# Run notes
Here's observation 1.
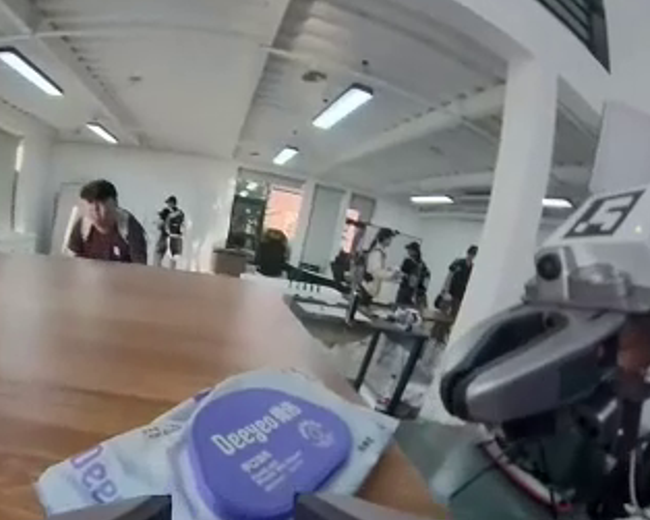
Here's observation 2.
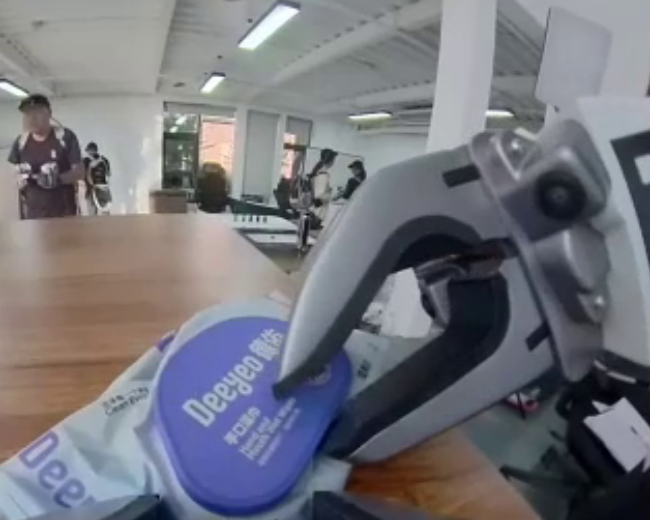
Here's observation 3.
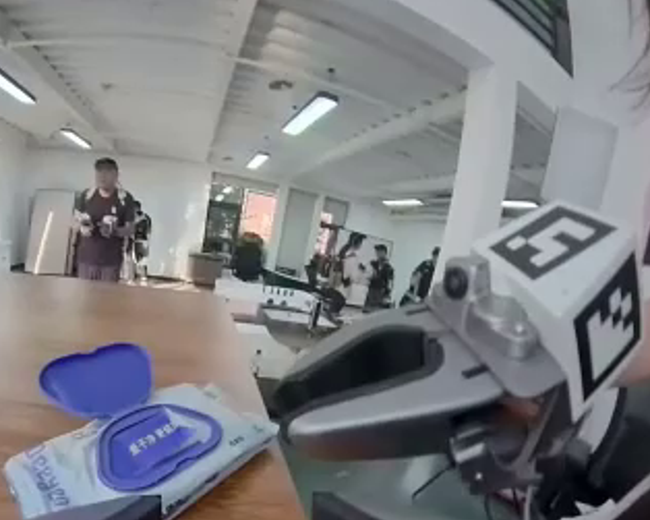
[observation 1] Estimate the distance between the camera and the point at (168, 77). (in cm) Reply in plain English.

Roughly 317.7 centimeters from the viewpoint.

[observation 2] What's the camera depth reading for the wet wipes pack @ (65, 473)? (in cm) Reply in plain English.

It's roughly 6.5 centimeters from the lens.

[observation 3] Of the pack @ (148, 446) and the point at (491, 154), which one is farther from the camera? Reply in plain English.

Looks like the point at (491, 154).

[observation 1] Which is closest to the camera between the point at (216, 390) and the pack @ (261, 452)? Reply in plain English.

The pack @ (261, 452) sits closer.

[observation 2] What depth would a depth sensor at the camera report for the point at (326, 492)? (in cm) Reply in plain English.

Looks like 9.9 centimeters.

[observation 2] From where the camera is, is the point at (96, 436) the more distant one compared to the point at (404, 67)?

nope

